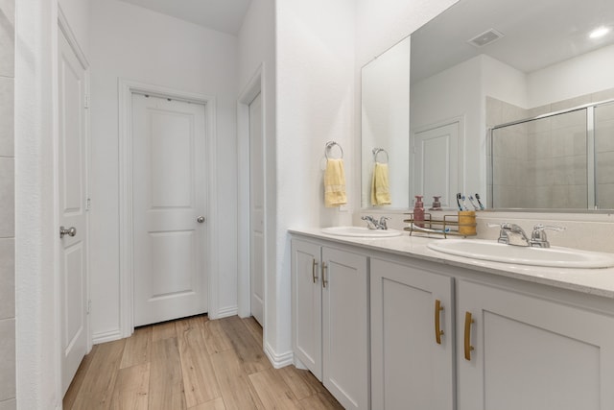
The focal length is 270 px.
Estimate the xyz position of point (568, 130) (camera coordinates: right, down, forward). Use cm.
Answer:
(97, -28, 101)

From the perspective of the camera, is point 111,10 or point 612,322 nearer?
point 612,322

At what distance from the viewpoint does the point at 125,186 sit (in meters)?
2.09

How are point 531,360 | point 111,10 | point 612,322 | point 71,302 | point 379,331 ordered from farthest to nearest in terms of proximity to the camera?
point 111,10 > point 71,302 > point 379,331 > point 531,360 > point 612,322

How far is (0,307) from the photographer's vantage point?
1.08 metres

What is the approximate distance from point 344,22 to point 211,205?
5.91ft

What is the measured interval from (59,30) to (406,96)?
197 cm

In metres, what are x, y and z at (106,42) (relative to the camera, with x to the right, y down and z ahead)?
(-1.52, -1.23, 2.05)

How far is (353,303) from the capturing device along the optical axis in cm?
118

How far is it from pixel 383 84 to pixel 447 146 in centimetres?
69

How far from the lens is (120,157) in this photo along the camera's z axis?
81.6 inches

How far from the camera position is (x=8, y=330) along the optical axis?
1093 millimetres

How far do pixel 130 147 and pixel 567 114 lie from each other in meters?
2.63

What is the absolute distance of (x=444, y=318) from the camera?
815 mm

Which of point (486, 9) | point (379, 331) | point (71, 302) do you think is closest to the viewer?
point (379, 331)

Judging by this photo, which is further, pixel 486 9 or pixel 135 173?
pixel 135 173

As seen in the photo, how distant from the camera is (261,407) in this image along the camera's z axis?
53.3 inches

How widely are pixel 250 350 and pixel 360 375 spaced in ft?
3.31

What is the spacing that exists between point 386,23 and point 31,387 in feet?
8.44

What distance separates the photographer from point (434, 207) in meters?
1.50

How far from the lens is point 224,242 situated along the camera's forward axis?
247cm

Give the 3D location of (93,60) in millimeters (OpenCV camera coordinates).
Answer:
(-1584, -1075, 2008)

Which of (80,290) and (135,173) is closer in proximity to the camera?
(80,290)
